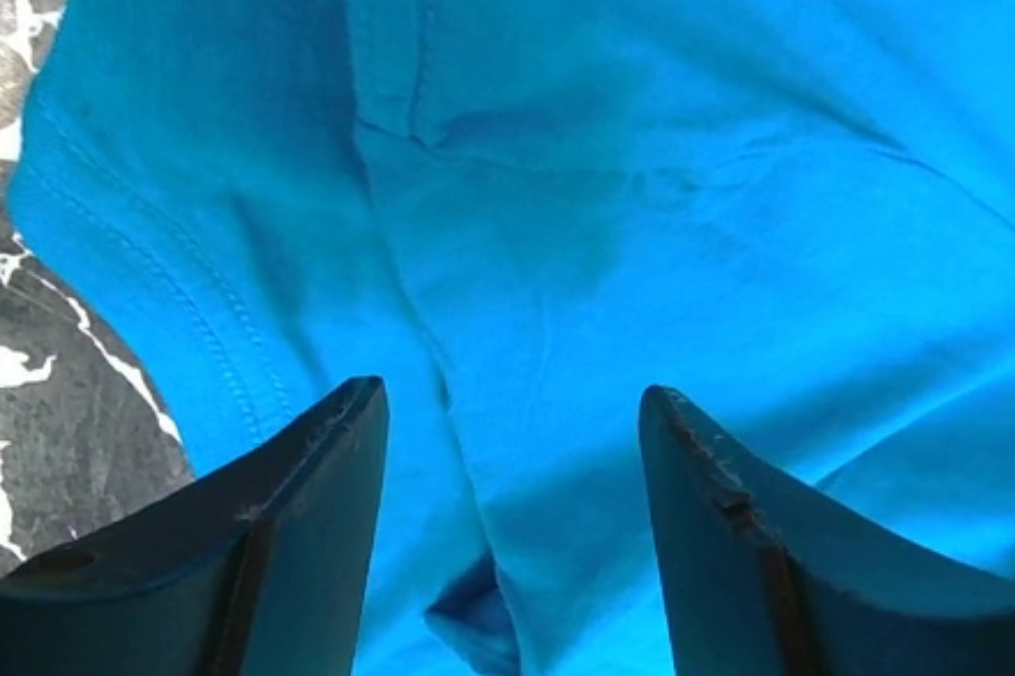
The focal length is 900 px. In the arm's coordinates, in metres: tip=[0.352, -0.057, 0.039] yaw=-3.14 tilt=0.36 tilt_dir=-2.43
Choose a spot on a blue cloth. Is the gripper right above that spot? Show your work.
Blue cloth: pixel (517, 79)
Spot straight below the gripper: (479, 318)
Offset right in the picture ≈ 0.006 m
Offset up in the picture ≈ 0.047 m
Picture right, in the arm's axes = (cos(yaw), sin(yaw)) = (cos(-3.14), sin(-3.14)) = (-1.000, -0.002)
Picture up, in the arm's axes = (-sin(yaw), cos(yaw)) = (0.002, -1.000)
Move = offset right × picture right + offset up × picture up = 0.006 × (-1.000, -0.002) + 0.047 × (0.002, -1.000) = (-0.006, -0.047) m
New position = tip + move = (0.352, -0.057) + (-0.006, -0.047) = (0.346, -0.104) m
Length of the move = √((-0.006)² + (-0.047)²) = 0.047 m
Lined up (within 0.02 m)? 0.047 ≥ 0.02, so no
